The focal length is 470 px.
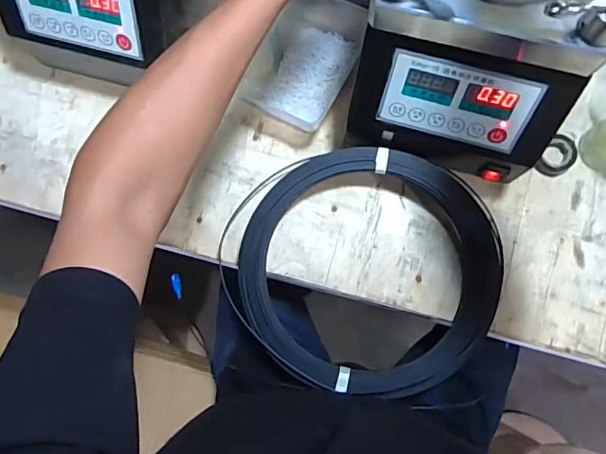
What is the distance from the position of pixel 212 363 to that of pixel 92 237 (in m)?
0.492

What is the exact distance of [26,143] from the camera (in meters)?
0.688

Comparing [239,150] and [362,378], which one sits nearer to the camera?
[362,378]

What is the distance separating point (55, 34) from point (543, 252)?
0.669m

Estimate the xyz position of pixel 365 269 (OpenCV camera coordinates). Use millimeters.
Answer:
(83, 57, 628)

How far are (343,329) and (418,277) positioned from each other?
880 millimetres

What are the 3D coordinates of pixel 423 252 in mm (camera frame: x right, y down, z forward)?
(160, 34, 625)

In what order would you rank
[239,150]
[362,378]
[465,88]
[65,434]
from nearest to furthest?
[65,434]
[465,88]
[362,378]
[239,150]

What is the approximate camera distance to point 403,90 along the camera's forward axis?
50.4 cm

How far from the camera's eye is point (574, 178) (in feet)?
2.054

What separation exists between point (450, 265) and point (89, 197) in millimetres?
461

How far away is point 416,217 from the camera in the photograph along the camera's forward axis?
0.632 meters

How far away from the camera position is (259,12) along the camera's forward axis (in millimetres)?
373

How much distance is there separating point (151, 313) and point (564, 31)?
3.240ft

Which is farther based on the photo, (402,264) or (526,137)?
(402,264)

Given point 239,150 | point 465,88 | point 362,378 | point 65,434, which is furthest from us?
point 239,150

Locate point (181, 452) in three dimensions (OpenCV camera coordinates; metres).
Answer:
(-0.080, 0.148, 0.309)

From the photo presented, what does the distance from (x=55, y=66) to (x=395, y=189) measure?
0.522m

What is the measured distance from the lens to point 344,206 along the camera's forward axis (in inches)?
25.19

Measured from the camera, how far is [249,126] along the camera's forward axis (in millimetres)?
667

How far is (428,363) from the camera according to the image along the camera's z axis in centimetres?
58.7

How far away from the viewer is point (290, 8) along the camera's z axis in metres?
0.659

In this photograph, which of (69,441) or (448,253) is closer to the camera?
(69,441)
